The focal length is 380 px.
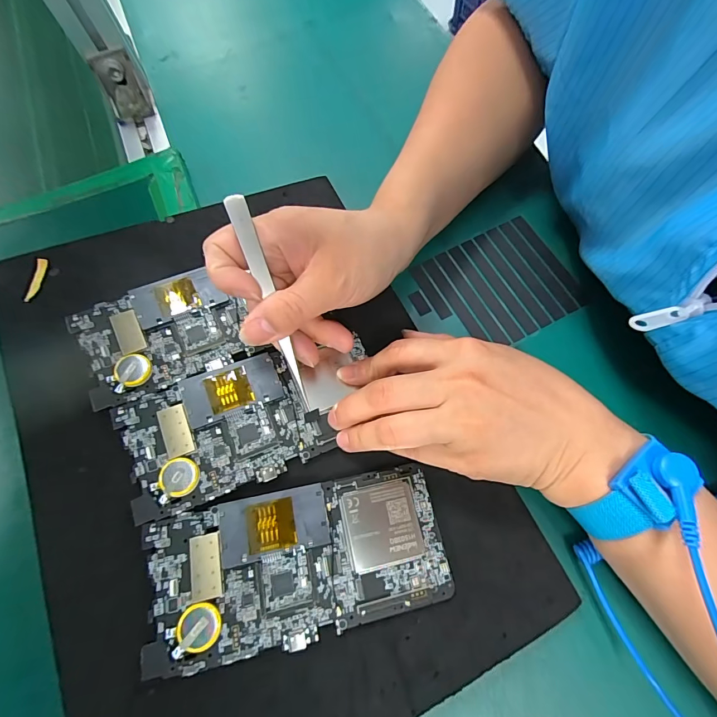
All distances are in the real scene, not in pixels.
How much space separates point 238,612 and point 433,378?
15.4 centimetres

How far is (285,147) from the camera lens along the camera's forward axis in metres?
0.506

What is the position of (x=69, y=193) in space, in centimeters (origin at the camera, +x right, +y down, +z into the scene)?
(-23.6, -13.5, 31.3)

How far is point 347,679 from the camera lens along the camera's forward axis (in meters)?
0.192

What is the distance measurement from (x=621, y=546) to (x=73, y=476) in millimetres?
288

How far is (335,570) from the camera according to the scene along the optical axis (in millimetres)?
207

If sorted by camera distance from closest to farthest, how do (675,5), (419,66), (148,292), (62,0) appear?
(675,5), (148,292), (62,0), (419,66)

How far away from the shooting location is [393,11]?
0.421 meters

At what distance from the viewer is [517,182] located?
1.058ft

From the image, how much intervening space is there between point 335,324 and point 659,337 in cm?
17.7

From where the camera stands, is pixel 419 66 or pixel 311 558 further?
pixel 419 66

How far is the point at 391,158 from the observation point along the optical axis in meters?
0.570

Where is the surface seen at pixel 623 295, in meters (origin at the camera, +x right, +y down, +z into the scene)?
(0.152, -0.036, 0.220)

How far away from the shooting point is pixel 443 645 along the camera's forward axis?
202 mm

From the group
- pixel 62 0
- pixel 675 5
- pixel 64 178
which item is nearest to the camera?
pixel 675 5

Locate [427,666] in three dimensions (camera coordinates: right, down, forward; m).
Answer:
(0.036, 0.158, 0.197)

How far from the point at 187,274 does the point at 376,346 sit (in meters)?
0.139

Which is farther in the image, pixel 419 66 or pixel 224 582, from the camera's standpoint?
pixel 419 66

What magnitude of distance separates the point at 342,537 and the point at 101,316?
0.202m

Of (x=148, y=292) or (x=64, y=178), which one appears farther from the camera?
(x=64, y=178)

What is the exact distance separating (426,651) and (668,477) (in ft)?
0.481

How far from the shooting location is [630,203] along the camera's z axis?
0.669 ft

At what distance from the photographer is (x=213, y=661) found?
7.22 inches
